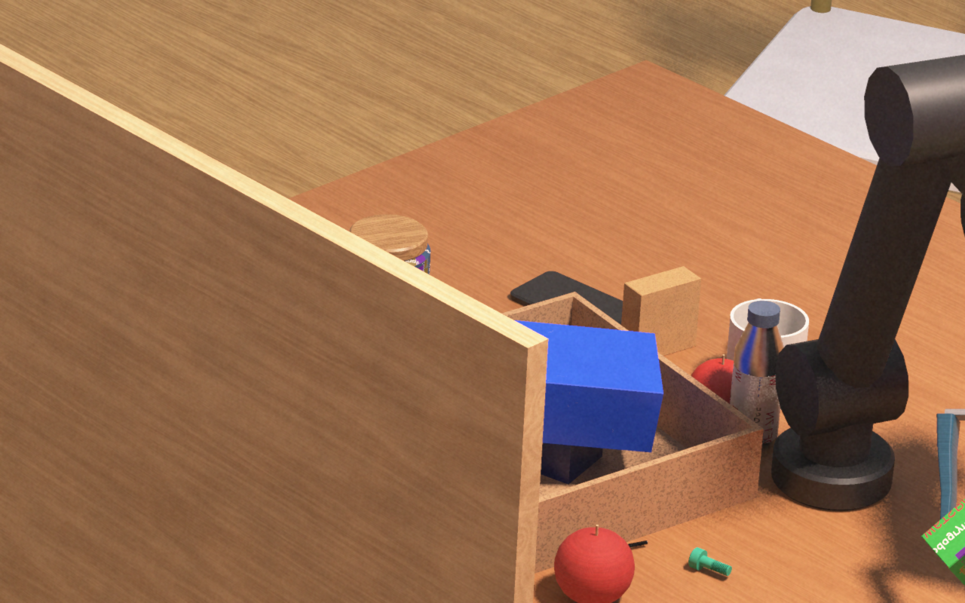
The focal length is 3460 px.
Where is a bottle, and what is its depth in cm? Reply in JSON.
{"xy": [758, 371], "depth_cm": 322.9}
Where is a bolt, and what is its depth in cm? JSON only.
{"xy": [706, 561], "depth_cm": 309.2}
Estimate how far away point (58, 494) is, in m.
2.905
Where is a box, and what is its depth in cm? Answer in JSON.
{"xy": [664, 308], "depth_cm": 341.0}
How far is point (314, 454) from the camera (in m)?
2.617
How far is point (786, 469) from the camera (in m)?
3.202
